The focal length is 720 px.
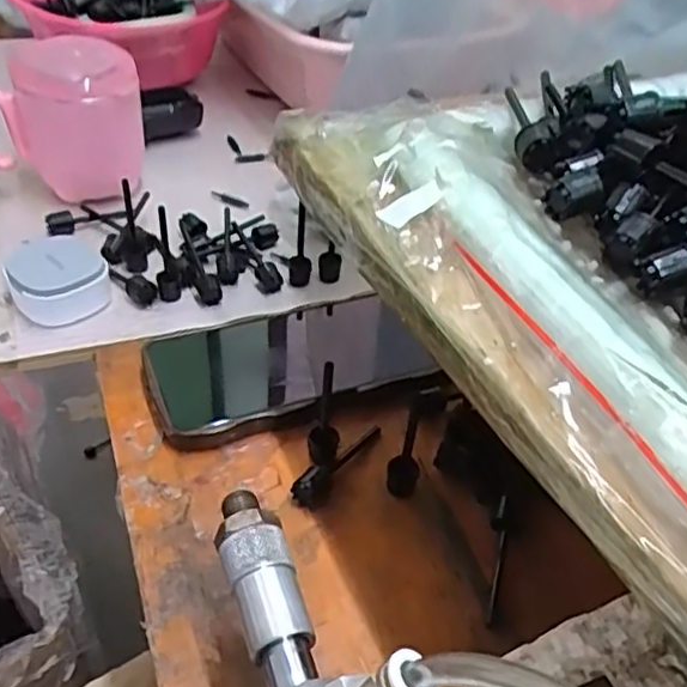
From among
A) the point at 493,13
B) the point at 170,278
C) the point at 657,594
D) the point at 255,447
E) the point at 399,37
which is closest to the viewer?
the point at 657,594

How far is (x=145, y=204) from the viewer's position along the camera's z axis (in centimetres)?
50.4

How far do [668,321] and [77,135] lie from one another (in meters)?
0.420

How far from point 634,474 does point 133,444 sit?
260 millimetres

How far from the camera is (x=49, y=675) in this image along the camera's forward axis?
0.546 metres

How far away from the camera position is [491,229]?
24.2cm

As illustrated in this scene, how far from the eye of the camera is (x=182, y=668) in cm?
28.1

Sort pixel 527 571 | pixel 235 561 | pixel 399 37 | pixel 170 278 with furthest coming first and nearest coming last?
pixel 399 37, pixel 170 278, pixel 527 571, pixel 235 561

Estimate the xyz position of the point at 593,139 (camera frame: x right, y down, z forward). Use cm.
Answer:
(9.2, -7.5, 26.9)

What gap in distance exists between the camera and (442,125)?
29.6 centimetres

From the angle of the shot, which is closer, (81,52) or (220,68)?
(81,52)

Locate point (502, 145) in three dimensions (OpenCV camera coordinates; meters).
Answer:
(0.065, -0.081, 0.298)

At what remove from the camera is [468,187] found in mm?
261

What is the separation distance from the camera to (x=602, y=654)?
0.243 metres

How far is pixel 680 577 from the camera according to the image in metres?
0.162

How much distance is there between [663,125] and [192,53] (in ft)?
1.564

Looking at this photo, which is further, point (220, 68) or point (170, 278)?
point (220, 68)

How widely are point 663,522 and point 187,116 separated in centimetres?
54.1

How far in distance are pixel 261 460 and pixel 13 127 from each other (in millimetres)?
304

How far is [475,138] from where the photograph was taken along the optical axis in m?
0.296

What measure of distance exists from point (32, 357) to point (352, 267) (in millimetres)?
204

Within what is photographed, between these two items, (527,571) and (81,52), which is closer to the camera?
(527,571)

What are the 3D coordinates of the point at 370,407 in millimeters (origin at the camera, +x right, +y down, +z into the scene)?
(14, 34, 383)
